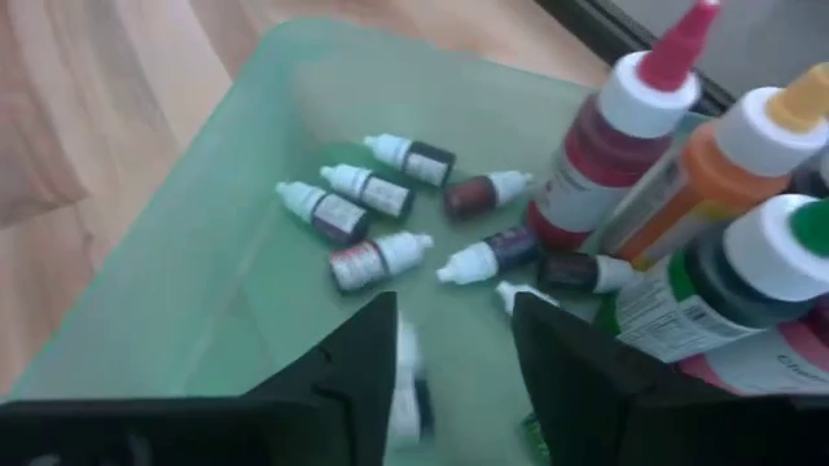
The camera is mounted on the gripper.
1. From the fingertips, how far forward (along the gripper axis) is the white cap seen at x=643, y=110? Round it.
around 4 cm
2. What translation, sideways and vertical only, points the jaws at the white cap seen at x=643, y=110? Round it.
right by 6 cm and up by 5 cm
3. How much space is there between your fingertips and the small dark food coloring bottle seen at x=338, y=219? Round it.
around 10 cm
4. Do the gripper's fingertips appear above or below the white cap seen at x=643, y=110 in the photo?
below
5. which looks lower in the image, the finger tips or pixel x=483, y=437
pixel x=483, y=437
